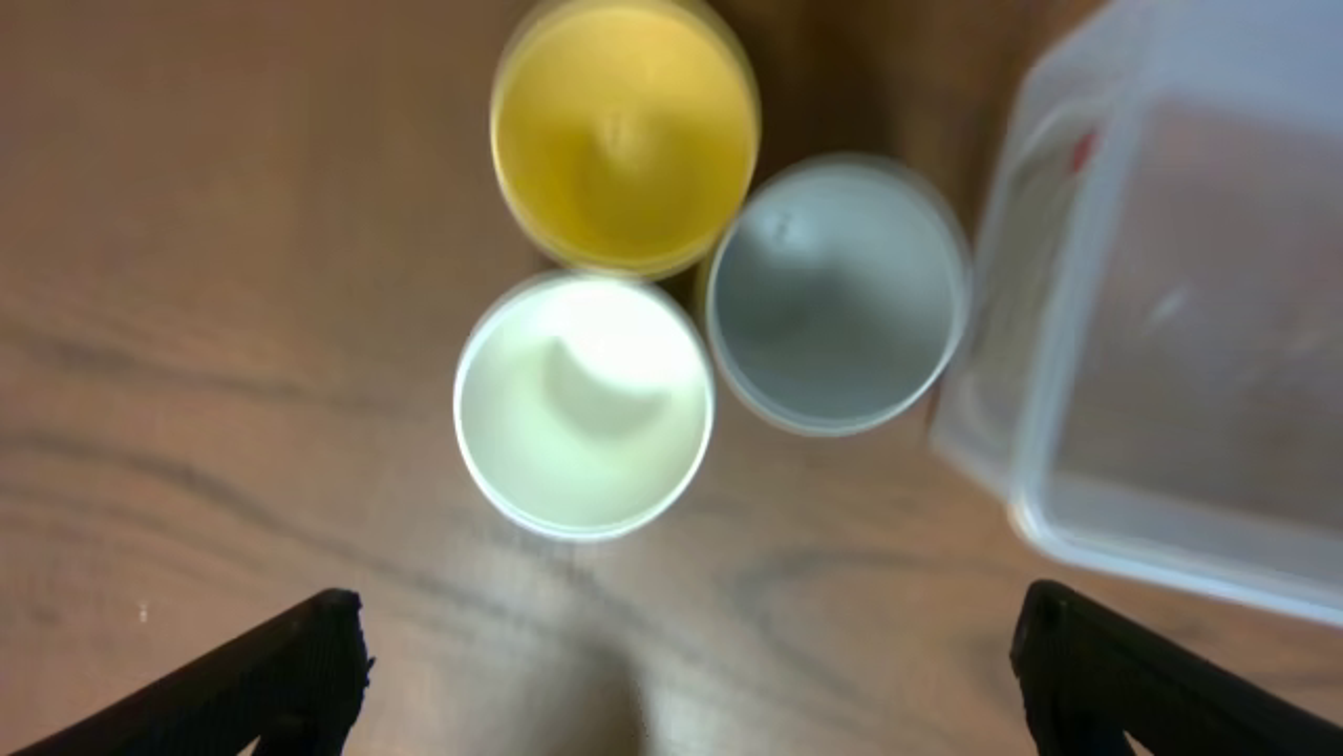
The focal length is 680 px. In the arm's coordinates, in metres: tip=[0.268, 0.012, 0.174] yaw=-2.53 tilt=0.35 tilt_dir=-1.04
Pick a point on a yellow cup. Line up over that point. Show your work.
Yellow cup: at (622, 108)
Going straight down, the gripper lands at: (661, 413)
Error right in the image ≈ -0.016 m
Error up in the image ≈ 0.117 m
Image right, in the arm's axes = (cos(yaw), sin(yaw)) = (cos(-2.53), sin(-2.53)) = (-0.819, -0.574)
Image up, in the arm's axes = (-sin(yaw), cos(yaw)) = (0.574, -0.819)
Move = error right × image right + error up × image up = -0.016 × (-0.819, -0.574) + 0.117 × (0.574, -0.819) = (0.080, -0.087) m
Target = tip + move = (0.268, 0.012) + (0.080, -0.087) = (0.348, -0.075) m
Distance to move = √(0.080² + (-0.087)²) = 0.118 m
Already lined up (within 0.02 m)? 0.118 ≥ 0.02, so no
